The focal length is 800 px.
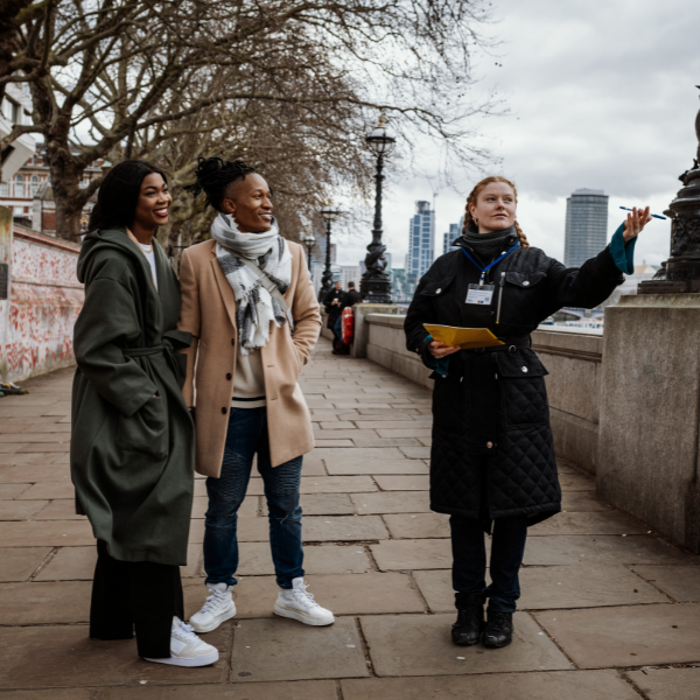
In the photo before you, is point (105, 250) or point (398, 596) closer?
point (105, 250)

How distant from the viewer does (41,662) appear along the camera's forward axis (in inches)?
112

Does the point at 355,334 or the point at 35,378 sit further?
the point at 355,334

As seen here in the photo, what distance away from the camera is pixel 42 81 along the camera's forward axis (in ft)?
57.1

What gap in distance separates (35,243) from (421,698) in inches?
439

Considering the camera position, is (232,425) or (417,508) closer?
(232,425)

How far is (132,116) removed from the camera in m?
17.1

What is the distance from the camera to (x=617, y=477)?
4914 millimetres

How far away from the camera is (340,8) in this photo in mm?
13453

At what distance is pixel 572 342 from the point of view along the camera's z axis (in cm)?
611

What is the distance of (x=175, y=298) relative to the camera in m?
2.96

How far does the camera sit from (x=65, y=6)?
17.5 m

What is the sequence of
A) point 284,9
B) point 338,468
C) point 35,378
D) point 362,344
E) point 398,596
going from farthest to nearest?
1. point 362,344
2. point 284,9
3. point 35,378
4. point 338,468
5. point 398,596

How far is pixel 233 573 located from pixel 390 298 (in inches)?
616

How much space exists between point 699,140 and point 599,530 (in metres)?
2.43

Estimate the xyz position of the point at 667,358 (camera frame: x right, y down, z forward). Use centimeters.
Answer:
(171, 5, 430)

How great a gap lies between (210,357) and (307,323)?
18.2 inches

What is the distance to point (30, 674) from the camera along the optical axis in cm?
276

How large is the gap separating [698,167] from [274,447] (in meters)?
3.23

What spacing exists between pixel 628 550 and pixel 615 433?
0.94m

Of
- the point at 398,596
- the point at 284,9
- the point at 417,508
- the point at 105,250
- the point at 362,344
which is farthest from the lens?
the point at 362,344

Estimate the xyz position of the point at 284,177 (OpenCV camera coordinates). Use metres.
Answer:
(-2.14, -5.58, 25.88)

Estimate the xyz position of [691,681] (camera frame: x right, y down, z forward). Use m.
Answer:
(1.17, 1.14, 2.74)
